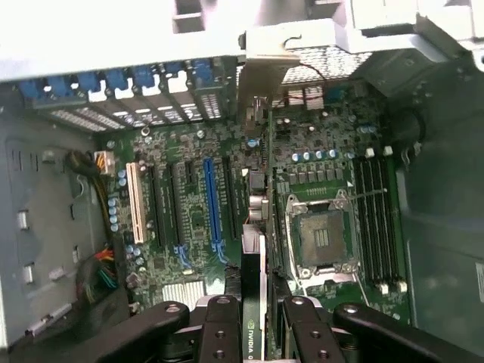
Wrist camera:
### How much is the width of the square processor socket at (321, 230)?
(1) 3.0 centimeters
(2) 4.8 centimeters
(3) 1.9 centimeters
(2) 4.8 centimeters

